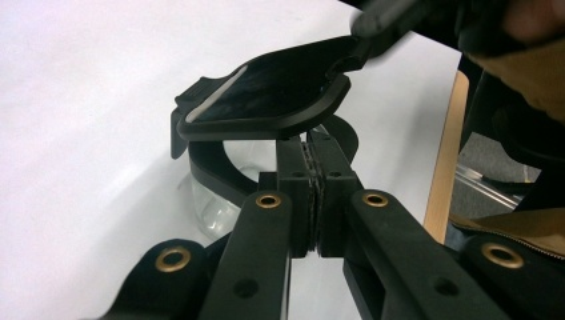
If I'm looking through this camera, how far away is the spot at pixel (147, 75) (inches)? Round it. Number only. 11
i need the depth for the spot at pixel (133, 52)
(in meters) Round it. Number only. 0.29
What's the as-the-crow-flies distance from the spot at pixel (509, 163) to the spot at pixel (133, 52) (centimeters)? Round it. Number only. 167
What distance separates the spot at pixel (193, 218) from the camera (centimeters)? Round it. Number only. 20
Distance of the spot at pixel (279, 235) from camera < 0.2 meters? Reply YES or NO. YES
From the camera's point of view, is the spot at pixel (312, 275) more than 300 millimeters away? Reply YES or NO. NO
